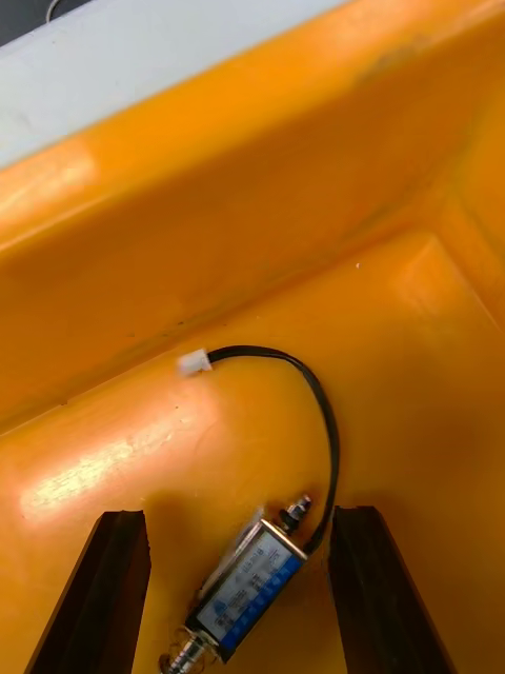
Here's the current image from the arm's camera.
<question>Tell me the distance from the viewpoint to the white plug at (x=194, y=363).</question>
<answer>I'd estimate 0.122 metres.</answer>
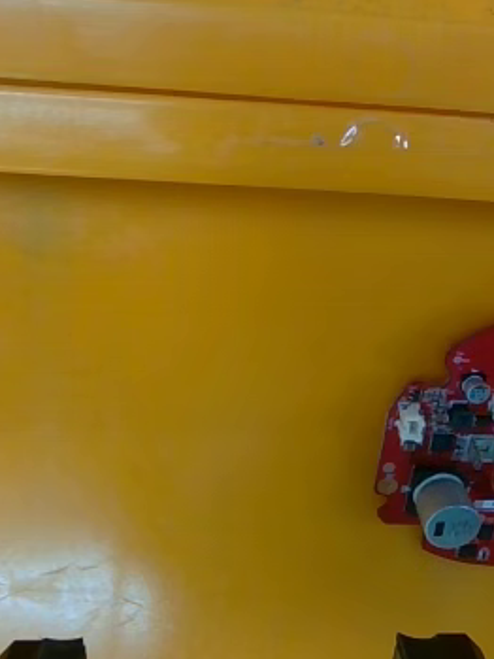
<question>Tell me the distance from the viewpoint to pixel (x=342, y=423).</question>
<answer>I'd estimate 0.221 metres.</answer>
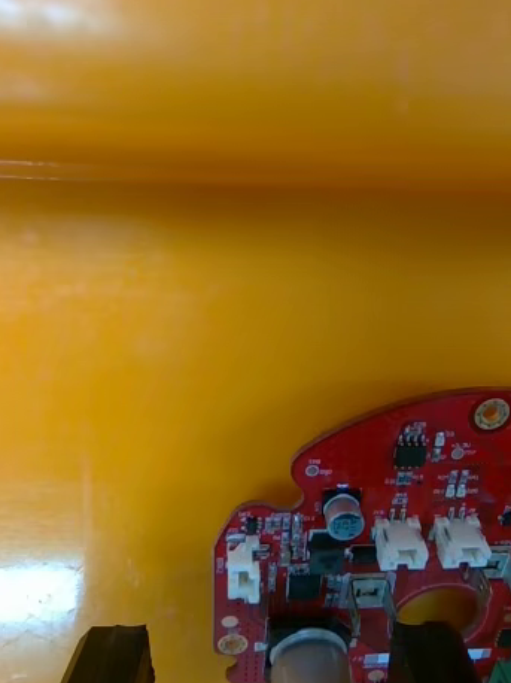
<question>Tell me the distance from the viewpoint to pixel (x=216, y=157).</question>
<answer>I'd estimate 0.094 metres.</answer>
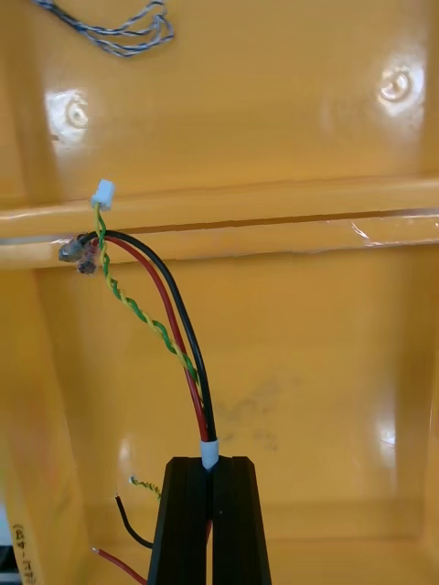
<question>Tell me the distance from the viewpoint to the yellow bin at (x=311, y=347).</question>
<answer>I'd estimate 0.277 metres.</answer>
